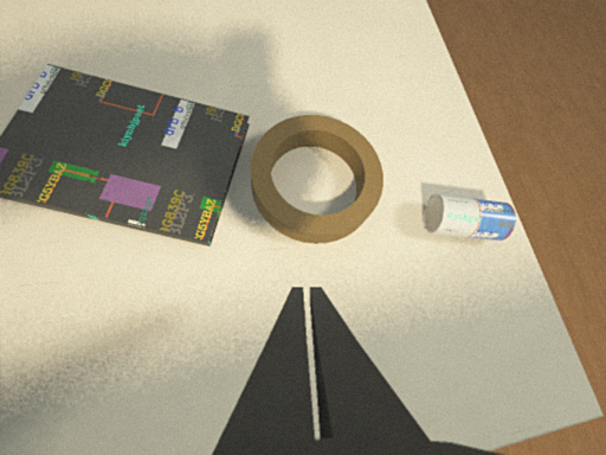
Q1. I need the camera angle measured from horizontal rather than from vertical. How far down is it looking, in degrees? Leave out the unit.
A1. 69

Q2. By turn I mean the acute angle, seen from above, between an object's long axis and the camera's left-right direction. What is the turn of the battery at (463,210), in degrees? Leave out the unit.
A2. 4

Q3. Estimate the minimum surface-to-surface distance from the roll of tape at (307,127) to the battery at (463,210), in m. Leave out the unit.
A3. 0.045

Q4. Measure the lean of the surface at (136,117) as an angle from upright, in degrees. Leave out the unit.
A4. 90

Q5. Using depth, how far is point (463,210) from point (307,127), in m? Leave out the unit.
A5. 0.141

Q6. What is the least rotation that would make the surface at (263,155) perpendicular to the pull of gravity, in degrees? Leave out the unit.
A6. 0

